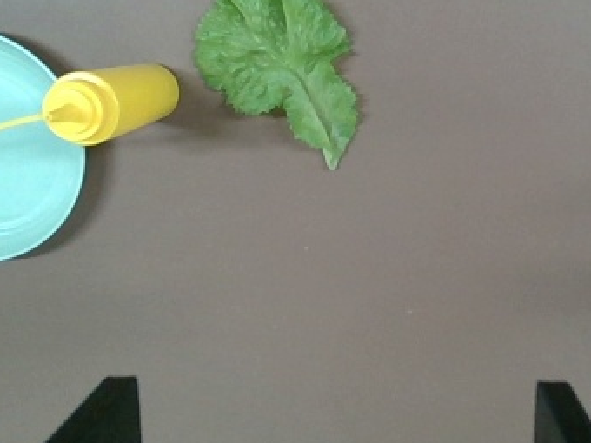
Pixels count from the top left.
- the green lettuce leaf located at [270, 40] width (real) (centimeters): 10
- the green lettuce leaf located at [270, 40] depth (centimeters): 55
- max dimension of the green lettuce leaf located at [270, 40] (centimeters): 15
